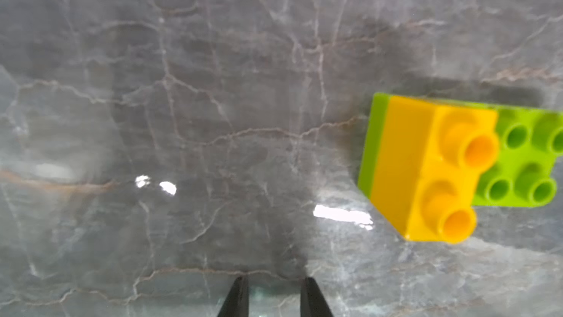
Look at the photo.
Q1. Gripper fingertips — closer to the yellow brick at pixel (x=414, y=166) or the lime-green brick at pixel (x=523, y=158)?
A1. yellow brick

